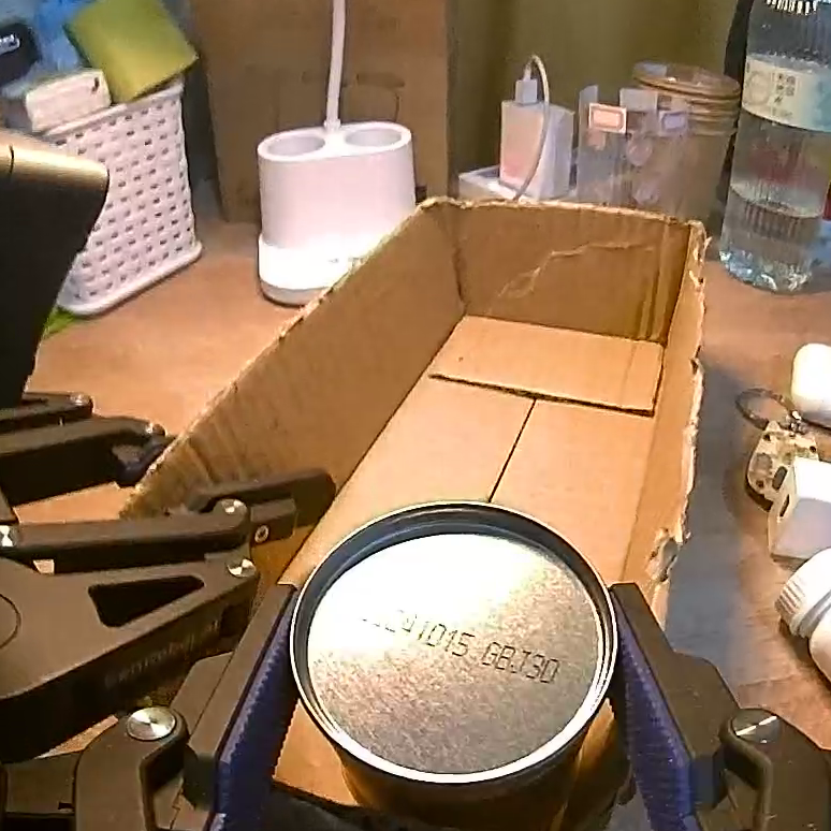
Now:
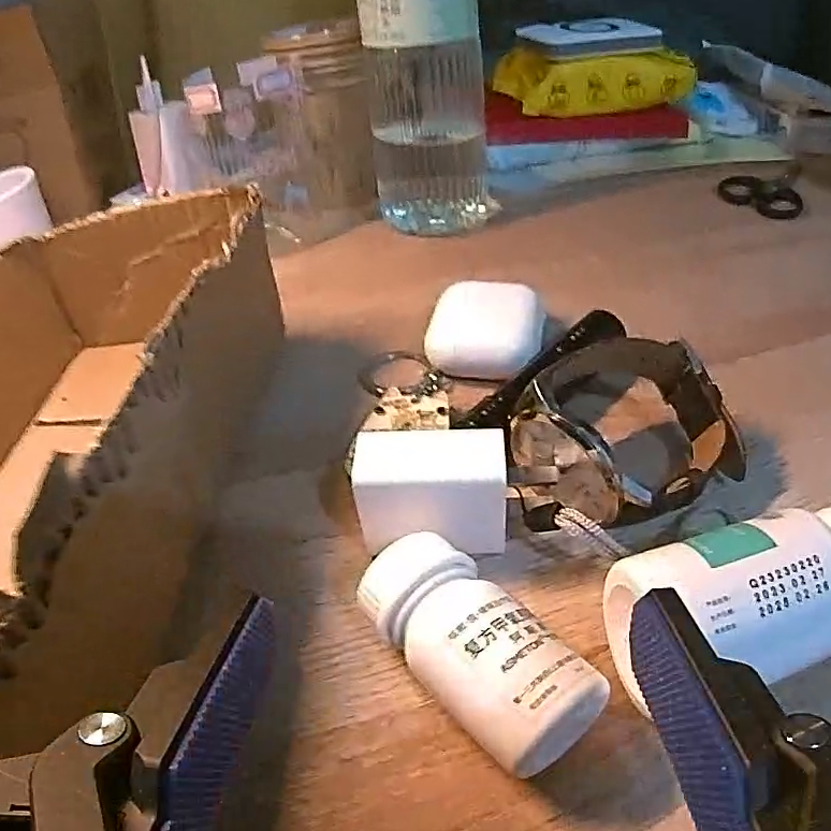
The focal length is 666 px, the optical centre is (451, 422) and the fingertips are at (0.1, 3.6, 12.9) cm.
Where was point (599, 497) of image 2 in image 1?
out of view
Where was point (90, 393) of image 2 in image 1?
[493, 361]
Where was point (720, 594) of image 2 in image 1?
out of view
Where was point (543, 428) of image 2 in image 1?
out of view
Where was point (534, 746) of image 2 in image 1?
out of view
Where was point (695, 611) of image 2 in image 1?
out of view
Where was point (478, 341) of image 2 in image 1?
out of view
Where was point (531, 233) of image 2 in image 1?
out of view
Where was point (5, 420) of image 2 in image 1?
[406, 366]
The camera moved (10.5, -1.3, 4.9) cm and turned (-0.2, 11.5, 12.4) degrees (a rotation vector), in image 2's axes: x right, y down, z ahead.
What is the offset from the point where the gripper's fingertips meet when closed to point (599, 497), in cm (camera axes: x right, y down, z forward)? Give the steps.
Match in image 1: out of view, so can't triangulate
Estimated depth ≈ 18.2 cm
Right of the camera = (x - centre x) × depth / focal length = (599 - 451) × 18.2 / 666 = 4.0 cm
Down from the camera = (y - centre y) × depth / focal length = (497 - 422) × 18.2 / 666 = 2.0 cm
From the fingertips = (right, down, depth) - fingertips = (4.0, 2.0, 18.2) - (0.1, 3.6, 12.9) = (3.9, -1.6, 5.3) cm
Would closing now pinch that exact spot? no
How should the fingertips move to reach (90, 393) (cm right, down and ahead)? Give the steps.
Match in image 1: (493, 361)
Lens distortion: too large to triangulate
Estimated depth ≈ 25.6 cm
Right of the camera ≈ -15.5 cm
Down from the camera ≈ -1.3 cm
From the fingertips = (right, down, depth) - fingertips = (-15.5, -1.3, 25.6) - (0.1, 3.6, 12.9) = (-15.6, -4.9, 12.7) cm
Would closing now pinch that exact spot? no
